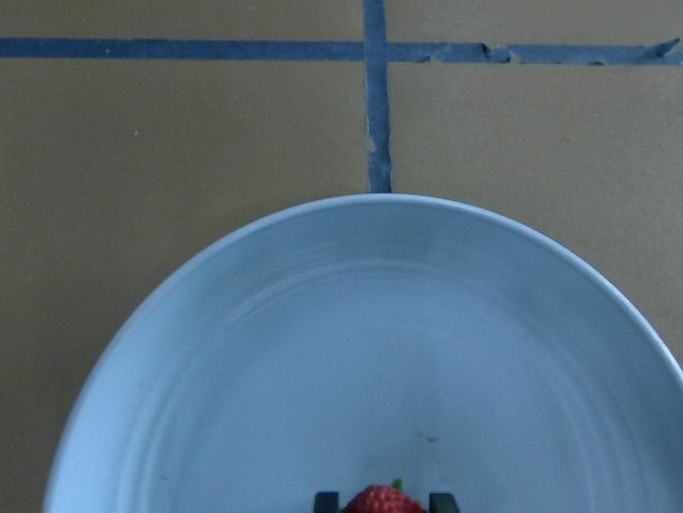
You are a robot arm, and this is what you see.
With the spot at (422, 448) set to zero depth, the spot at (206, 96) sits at 1.4 inches.
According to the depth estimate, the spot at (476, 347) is 7.0 inches from the camera.
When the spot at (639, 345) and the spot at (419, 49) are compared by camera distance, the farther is the spot at (419, 49).
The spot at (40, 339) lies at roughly 7.0 inches from the camera.
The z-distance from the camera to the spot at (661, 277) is 7.5 inches.
